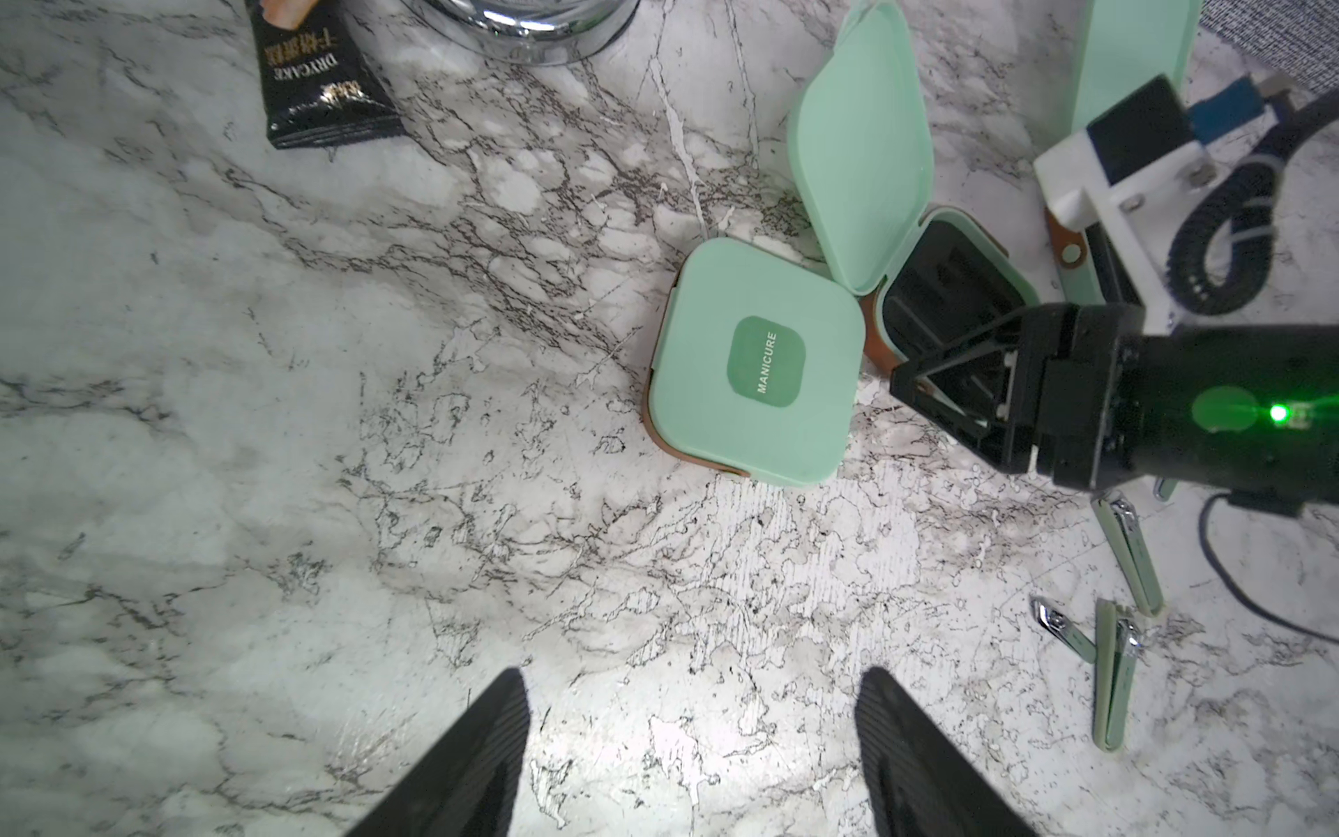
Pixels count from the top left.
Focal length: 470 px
- What's the 3D distance the black packet at (319, 88) to the open case at (943, 291)?
- Approximately 324 millimeters.
- Give your best guess for how wide the closed case at (754, 371) is.
- Approximately 104 millimeters.
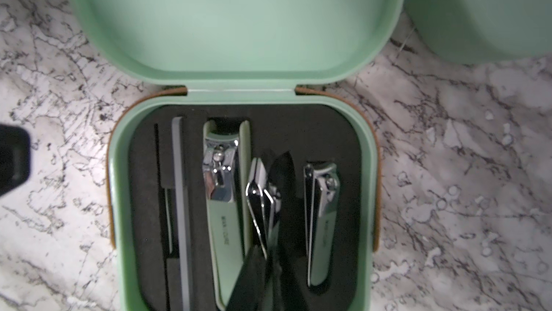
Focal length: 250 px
- What's the 3D distance the small clipper at (320, 213) to the open mint-green case at (367, 213)?
- Approximately 21 millimeters.
- Give your best guess for how wide the small clipper at (320, 213) is.
- Approximately 12 millimeters.
